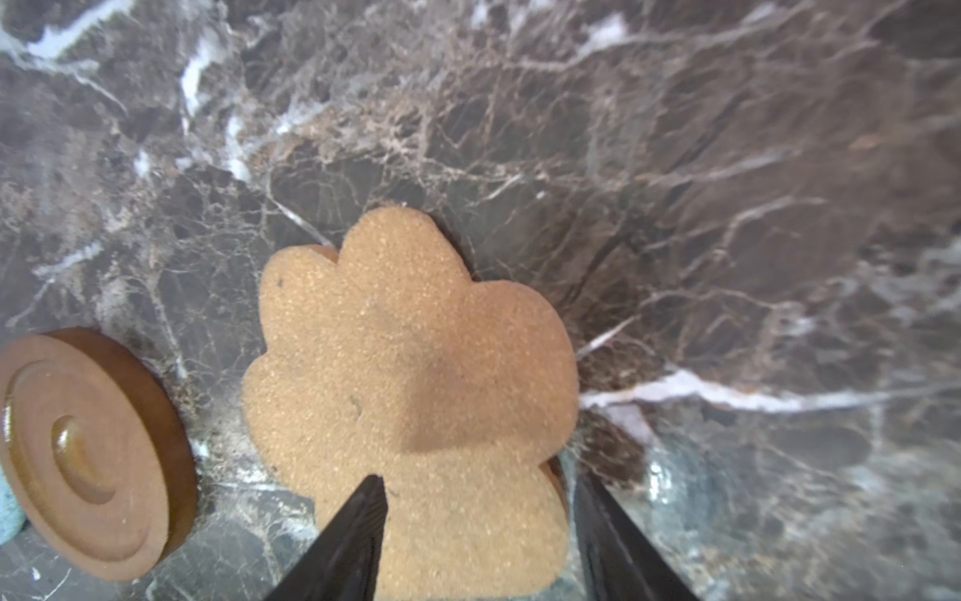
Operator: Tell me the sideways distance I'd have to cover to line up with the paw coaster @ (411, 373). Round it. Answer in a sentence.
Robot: That's 0.02 metres left.
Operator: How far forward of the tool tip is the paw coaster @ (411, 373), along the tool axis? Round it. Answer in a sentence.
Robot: The paw coaster @ (411, 373) is 0.02 metres ahead.
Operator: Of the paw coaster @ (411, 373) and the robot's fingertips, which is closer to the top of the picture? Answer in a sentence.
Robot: The paw coaster @ (411, 373) is nearer the top of the picture than the robot's fingertips.
